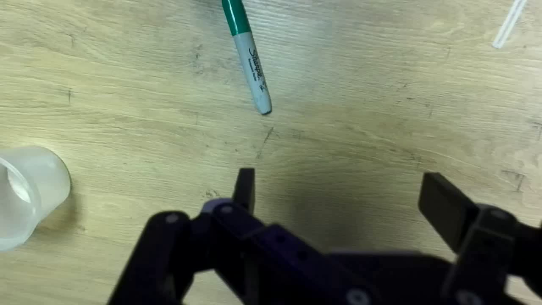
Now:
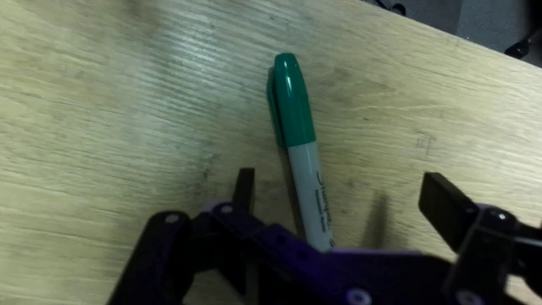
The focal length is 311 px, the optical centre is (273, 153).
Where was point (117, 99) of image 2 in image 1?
[146, 21]
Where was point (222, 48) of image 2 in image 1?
out of view
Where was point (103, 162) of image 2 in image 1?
[146, 55]
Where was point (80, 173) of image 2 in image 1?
[137, 62]
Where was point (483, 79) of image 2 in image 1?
out of view
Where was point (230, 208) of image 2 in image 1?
on the gripper
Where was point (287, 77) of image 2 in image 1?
out of view
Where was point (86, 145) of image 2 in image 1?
[136, 47]
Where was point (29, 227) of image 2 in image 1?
[121, 89]
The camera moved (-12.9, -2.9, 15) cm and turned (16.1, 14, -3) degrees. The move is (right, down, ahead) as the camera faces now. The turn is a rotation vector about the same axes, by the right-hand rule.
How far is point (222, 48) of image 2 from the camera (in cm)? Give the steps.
Match in image 1: out of view, so can't triangulate
Estimated depth ≈ 18.3 cm
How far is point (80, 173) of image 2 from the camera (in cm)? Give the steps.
Match in image 1: (137, 62)
Lens distortion: small
Corrected for the turn = (137, 62) rotated by (-16.1, -14, 3) degrees = (46, 136)
Shift in y = 136 − 173 = -37 px
Pixels from centre = 136 − 153 = -17 px
Depth = (focal length × move down − pixels from centre × move ahead) ÷ shift = (311 × (-2.9) − (-17) × 15) ÷ (-37) = (-901.9 − (-255)) ÷ (-37) = -646.9 ÷ (-37) = 17.5 cm
